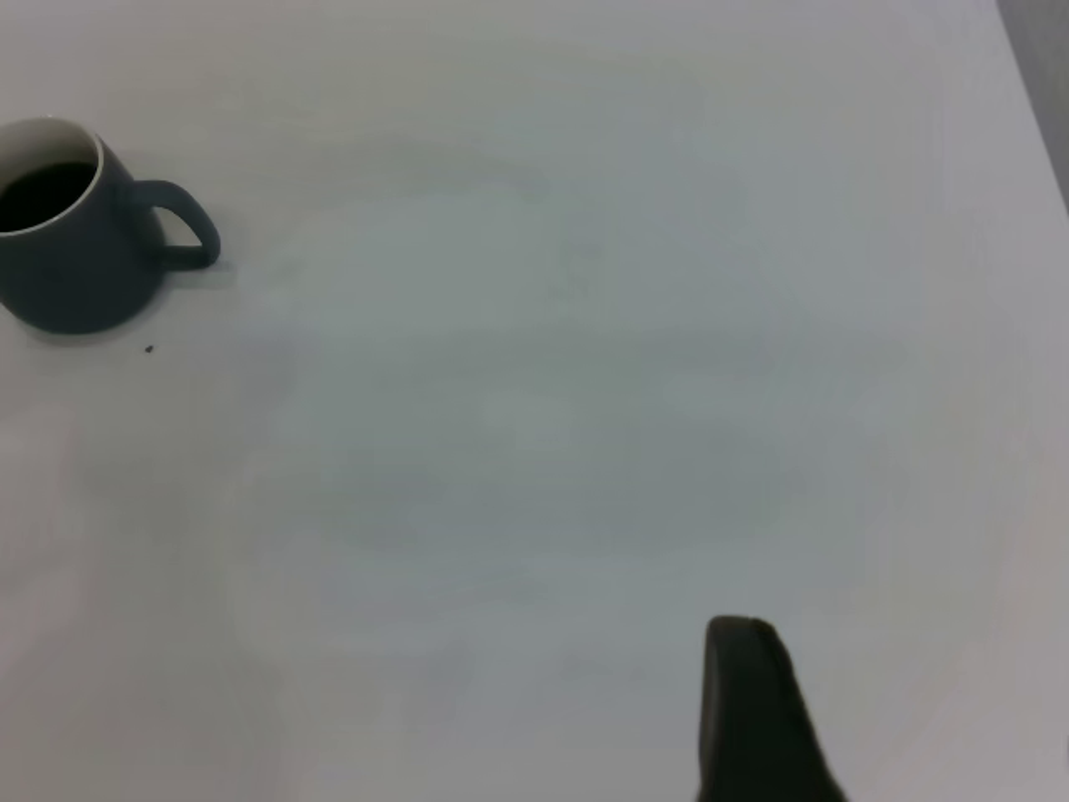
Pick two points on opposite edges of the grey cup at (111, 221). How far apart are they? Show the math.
Actual span ≈ 10.1 cm
Edges: (111, 149), (111, 328)
Apparent span = 328 - 149 = 179 px
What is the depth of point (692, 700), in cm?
47.1
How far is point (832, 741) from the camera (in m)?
0.462
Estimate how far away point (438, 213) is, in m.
0.609
